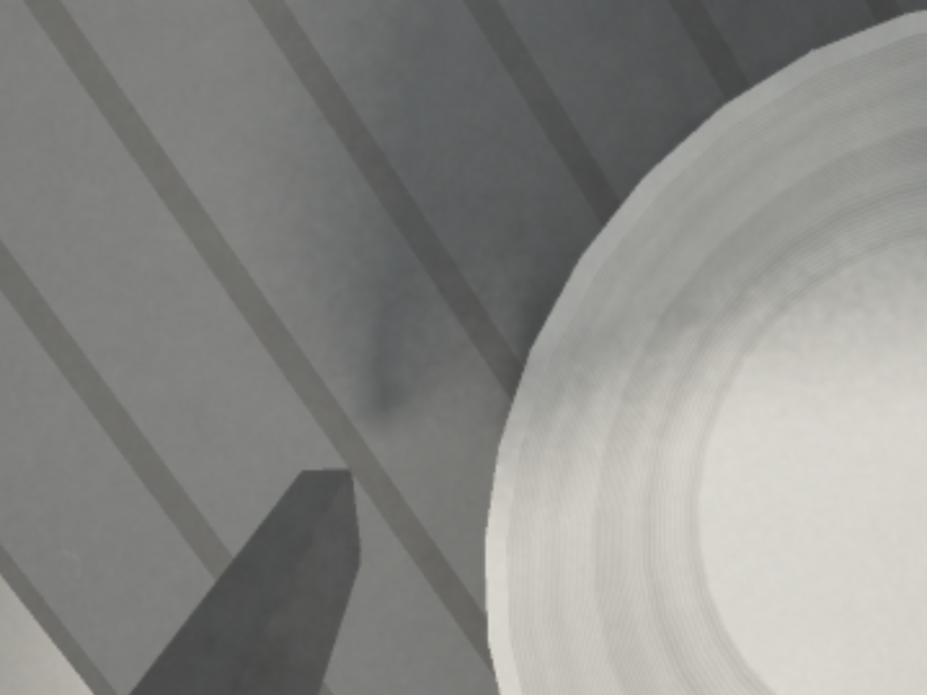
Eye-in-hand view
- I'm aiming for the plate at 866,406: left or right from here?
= right
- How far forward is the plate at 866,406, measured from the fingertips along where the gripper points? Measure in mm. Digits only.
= 28
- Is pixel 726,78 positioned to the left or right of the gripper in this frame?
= right
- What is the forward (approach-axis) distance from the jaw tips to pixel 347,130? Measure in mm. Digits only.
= 35
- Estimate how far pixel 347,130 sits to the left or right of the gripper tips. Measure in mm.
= left: 50
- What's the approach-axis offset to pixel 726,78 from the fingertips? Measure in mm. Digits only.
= 41
